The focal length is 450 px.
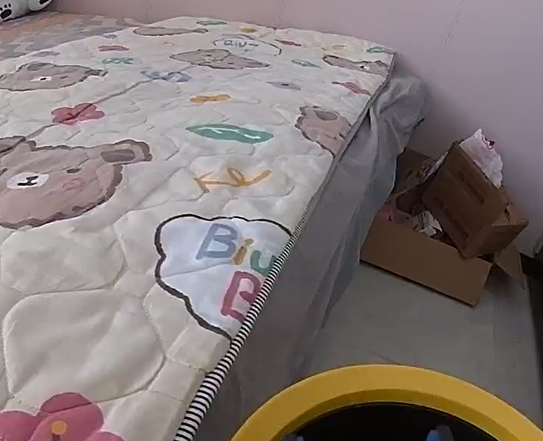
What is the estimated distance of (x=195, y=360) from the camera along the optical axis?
0.847 ft

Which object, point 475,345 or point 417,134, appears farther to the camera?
point 417,134

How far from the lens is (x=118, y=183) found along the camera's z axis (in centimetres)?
41.4

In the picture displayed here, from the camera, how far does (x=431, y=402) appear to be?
0.292 metres

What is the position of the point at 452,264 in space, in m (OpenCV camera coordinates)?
(0.560, 0.125, 1.325)

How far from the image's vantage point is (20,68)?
0.821 meters

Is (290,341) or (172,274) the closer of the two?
(172,274)

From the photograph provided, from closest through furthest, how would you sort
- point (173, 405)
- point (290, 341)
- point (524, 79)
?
point (173, 405)
point (290, 341)
point (524, 79)

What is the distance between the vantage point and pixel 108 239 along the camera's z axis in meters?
0.340

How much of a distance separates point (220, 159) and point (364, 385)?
11.64 inches

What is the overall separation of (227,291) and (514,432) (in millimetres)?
236

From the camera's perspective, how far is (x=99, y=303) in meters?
0.281

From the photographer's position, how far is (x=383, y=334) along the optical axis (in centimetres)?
113.3

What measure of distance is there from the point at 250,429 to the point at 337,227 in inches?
12.90

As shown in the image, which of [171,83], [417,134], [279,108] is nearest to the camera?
[279,108]

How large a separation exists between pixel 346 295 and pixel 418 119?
23.12 inches

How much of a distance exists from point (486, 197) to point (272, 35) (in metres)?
0.894

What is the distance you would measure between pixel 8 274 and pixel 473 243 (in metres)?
1.288

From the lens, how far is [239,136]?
0.565 meters

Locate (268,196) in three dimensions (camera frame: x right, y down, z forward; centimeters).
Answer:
(-0.4, -2.4, 44.4)

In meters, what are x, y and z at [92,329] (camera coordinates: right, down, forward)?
(-0.113, 0.061, 0.260)

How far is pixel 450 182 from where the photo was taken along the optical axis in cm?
132.7

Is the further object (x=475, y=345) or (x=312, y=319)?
(x=475, y=345)
